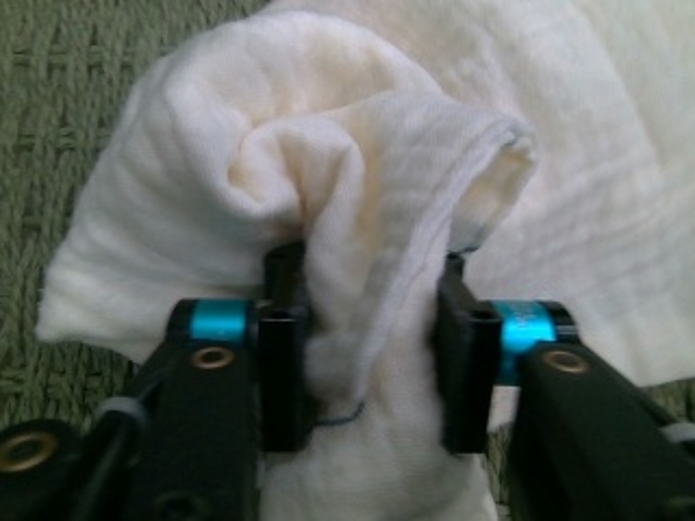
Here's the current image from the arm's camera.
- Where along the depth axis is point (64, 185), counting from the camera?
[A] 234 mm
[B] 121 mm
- B
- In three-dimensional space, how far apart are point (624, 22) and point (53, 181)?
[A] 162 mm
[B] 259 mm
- A
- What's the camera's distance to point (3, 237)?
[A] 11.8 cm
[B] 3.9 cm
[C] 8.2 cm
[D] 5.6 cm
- A
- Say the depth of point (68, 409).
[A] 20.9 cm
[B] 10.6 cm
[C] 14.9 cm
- B
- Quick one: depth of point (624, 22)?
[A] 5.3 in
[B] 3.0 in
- A
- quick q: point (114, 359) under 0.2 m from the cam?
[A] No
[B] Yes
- B
